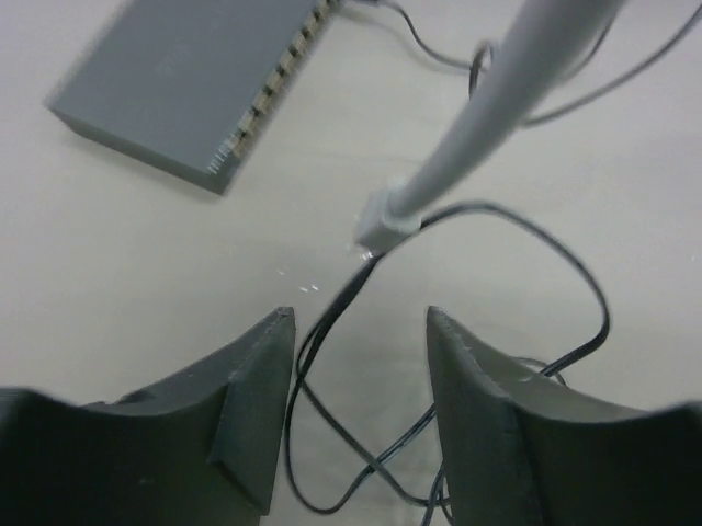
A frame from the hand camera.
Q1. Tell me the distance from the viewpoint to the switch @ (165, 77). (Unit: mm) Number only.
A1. 223

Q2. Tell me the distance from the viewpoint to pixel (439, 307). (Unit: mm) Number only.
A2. 206

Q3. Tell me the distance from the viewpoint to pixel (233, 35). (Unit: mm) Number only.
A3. 230

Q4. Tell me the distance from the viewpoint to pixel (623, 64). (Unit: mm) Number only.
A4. 248

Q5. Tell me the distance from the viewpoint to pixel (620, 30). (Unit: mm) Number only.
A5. 255

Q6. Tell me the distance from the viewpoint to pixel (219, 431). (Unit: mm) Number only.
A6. 70

